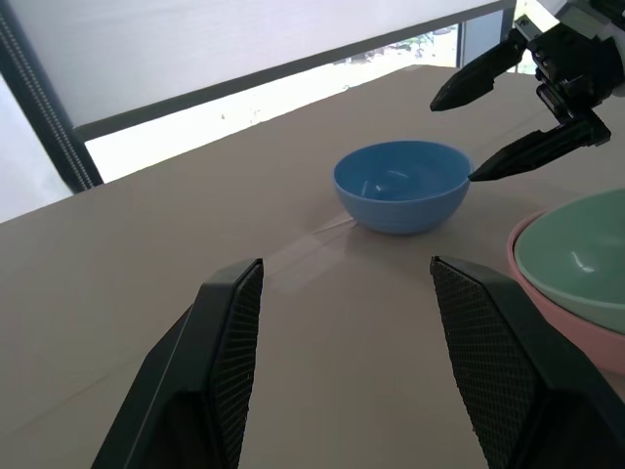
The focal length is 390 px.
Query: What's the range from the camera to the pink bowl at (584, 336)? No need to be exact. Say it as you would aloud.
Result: twenty-one centimetres
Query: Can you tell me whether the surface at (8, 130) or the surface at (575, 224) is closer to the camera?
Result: the surface at (575, 224)
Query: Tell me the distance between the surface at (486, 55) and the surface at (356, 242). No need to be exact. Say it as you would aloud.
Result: nineteen centimetres
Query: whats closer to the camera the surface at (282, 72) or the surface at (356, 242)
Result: the surface at (356, 242)
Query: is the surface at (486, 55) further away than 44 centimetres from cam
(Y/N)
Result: N
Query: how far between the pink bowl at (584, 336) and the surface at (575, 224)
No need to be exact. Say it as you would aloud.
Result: eleven centimetres
